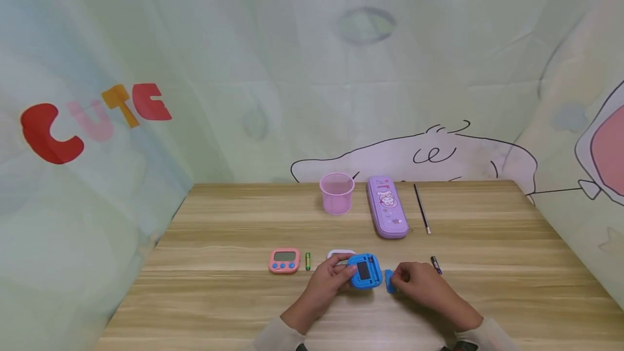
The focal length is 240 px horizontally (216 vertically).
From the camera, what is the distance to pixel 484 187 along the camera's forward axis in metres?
0.68

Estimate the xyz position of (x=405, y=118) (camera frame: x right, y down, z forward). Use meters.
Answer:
(0.230, -0.154, 0.577)

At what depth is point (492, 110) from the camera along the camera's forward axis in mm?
553

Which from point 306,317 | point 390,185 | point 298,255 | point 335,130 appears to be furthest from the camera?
point 390,185

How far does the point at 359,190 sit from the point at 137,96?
60.4cm

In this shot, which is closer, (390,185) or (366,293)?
(366,293)

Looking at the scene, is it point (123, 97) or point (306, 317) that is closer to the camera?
point (306, 317)

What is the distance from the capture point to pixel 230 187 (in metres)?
0.74

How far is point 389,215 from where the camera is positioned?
0.59 meters

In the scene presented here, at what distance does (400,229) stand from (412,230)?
5.4cm

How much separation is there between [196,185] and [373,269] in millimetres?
579

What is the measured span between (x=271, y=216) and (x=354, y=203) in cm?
23.3

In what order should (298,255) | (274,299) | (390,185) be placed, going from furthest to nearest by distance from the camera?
(390,185) > (298,255) > (274,299)

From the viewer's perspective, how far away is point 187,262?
56.5 cm

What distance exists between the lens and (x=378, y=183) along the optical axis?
0.68 m

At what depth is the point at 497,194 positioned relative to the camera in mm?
661

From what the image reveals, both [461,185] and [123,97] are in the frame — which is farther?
[461,185]

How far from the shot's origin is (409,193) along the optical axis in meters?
0.69

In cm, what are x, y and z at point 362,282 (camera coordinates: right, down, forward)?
(9.6, 22.4, 44.5)

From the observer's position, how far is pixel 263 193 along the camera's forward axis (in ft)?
2.38

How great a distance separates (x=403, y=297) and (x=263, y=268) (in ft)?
1.00

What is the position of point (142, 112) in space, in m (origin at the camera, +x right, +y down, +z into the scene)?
(-0.389, -0.160, 0.566)

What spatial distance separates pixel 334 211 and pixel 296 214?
10.5cm
